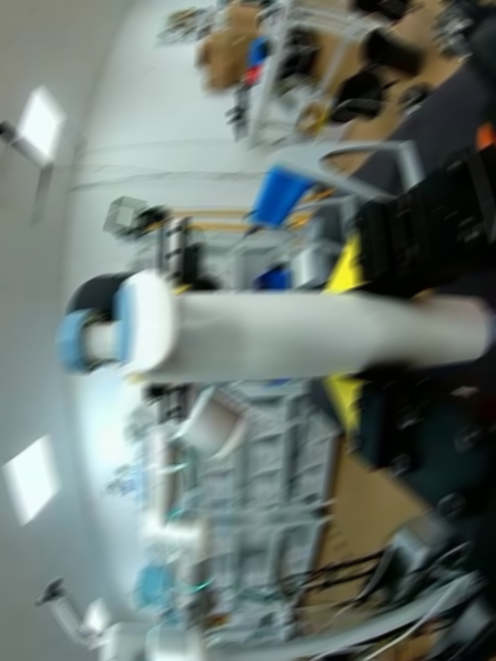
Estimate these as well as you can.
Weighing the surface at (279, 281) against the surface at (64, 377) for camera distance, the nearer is the surface at (279, 281).
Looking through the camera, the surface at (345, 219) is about 70cm away.
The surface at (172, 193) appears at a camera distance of 261cm.
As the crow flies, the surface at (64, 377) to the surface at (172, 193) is 216cm.
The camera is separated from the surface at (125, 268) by 258cm.
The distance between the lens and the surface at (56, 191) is 214cm.
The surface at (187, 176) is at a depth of 262cm.
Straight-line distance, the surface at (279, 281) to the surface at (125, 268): 149cm.
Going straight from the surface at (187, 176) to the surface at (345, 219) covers 245cm.
